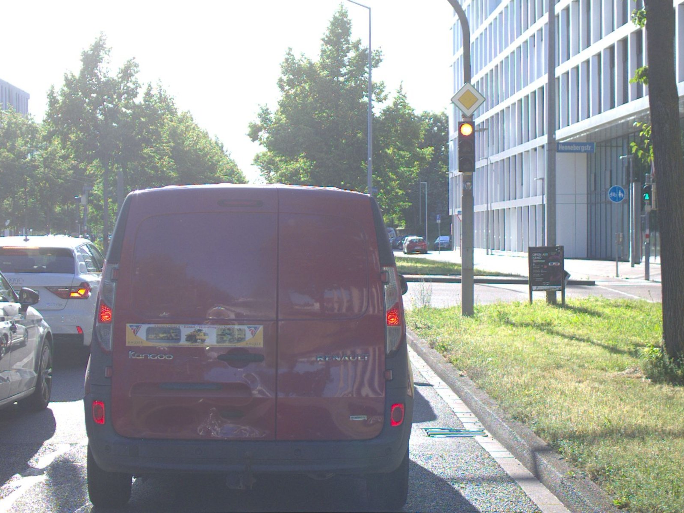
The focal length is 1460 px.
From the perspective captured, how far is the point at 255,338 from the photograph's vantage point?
746 cm

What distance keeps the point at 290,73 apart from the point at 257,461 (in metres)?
62.9

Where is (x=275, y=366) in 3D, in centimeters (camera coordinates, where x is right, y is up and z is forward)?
(-34, -55, 742)

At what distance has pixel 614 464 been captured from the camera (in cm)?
885

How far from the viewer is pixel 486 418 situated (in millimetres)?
12399

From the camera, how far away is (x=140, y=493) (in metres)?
8.21

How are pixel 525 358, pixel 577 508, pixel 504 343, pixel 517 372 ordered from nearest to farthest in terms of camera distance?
pixel 577 508
pixel 517 372
pixel 525 358
pixel 504 343

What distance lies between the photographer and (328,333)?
7.49m

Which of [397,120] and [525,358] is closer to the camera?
[525,358]

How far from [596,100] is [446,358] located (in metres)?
58.3

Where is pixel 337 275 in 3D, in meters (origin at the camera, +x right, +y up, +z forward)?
(-0.03, -0.09, 7.51)

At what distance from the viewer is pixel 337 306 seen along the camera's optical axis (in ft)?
24.6

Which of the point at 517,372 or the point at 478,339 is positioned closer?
the point at 517,372

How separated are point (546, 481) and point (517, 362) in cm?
636

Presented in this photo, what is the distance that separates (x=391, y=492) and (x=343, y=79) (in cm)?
6045

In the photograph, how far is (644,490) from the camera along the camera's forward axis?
7995mm

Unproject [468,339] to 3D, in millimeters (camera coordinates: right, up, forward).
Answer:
(1582, -1027, 18371)

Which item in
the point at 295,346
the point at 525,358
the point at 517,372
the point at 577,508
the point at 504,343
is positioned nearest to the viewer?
the point at 295,346

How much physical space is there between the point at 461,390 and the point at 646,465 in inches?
222

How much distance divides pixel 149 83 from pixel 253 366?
6247 cm

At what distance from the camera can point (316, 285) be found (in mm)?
7482

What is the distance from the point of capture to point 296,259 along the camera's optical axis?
7.50 metres

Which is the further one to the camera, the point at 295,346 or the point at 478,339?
the point at 478,339
